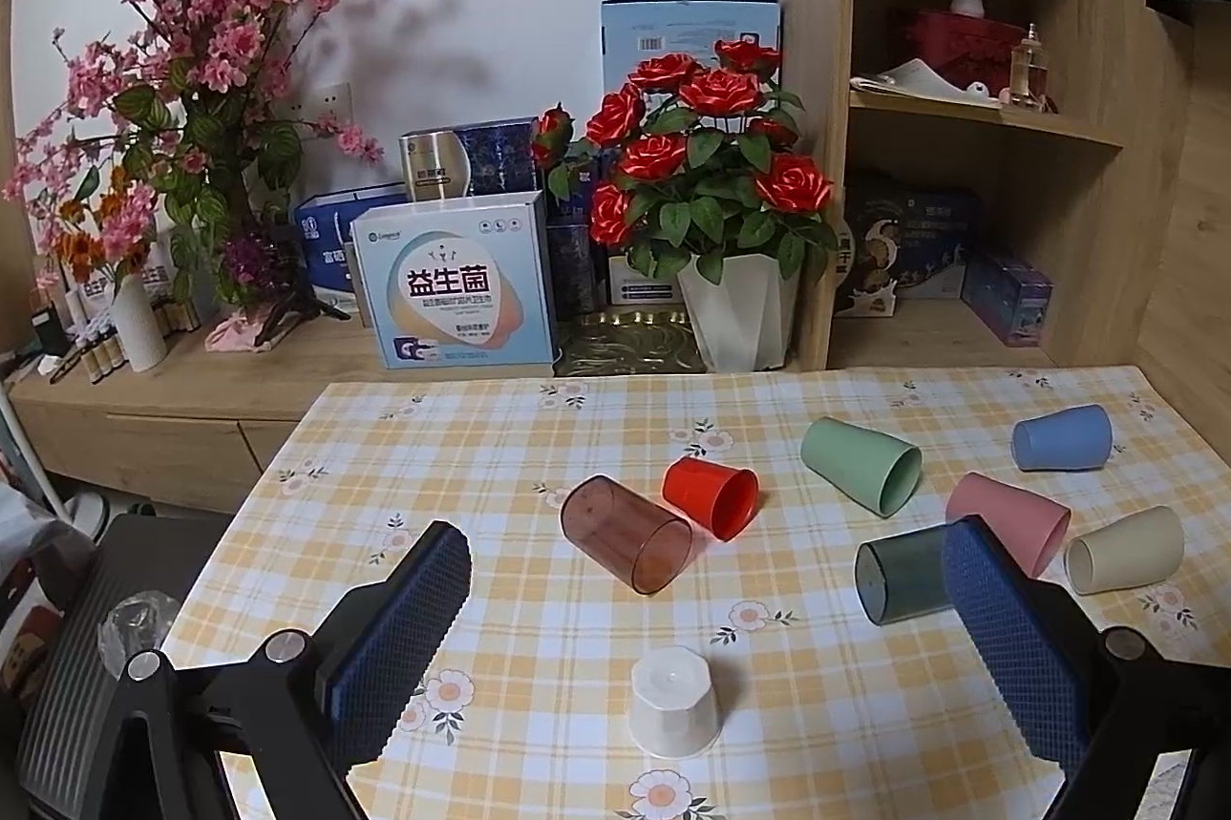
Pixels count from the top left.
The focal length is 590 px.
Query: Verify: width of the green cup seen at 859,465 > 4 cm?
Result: yes
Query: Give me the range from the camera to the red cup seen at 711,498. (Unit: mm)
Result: about 478 mm
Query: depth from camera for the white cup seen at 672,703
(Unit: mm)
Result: about 299 mm
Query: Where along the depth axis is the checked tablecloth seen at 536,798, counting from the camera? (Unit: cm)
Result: about 28.8 cm
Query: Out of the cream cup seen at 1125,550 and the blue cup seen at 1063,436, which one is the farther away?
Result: the blue cup
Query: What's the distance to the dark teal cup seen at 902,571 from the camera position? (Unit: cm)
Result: about 39.5 cm
